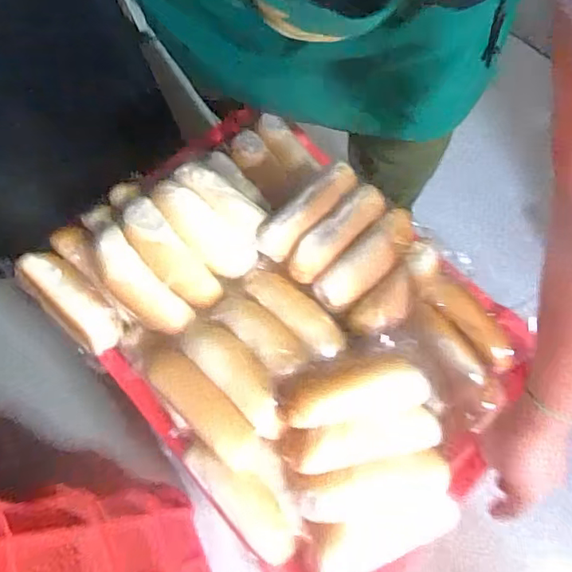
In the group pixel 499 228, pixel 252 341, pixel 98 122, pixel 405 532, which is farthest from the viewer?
pixel 499 228

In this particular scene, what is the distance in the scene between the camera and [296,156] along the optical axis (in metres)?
0.652

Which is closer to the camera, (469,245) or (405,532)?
(405,532)

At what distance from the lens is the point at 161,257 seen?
1.848ft

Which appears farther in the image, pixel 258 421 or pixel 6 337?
pixel 6 337

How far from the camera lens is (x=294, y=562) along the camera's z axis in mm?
527

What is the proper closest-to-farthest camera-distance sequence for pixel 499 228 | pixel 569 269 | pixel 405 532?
pixel 569 269
pixel 405 532
pixel 499 228

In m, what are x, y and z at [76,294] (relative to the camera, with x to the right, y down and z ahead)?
(-0.217, 0.006, 0.583)

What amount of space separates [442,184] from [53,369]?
0.807m

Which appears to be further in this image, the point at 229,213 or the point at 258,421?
the point at 229,213

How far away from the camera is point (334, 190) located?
1.872 ft

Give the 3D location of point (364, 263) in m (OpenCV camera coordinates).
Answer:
(0.083, -0.025, 0.547)

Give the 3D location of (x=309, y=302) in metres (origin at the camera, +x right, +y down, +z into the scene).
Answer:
(0.026, 0.016, 0.557)

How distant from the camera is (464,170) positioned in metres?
0.993

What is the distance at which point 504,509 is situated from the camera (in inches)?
18.65

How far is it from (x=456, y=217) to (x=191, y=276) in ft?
2.093

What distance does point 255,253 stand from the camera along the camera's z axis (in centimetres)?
58.0

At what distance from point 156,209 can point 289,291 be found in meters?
0.167

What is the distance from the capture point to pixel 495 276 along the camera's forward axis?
1000mm

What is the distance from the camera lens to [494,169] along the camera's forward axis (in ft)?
3.195

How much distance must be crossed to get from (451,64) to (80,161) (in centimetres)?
53.0

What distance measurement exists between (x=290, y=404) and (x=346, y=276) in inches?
5.65

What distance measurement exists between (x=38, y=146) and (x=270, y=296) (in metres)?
0.425
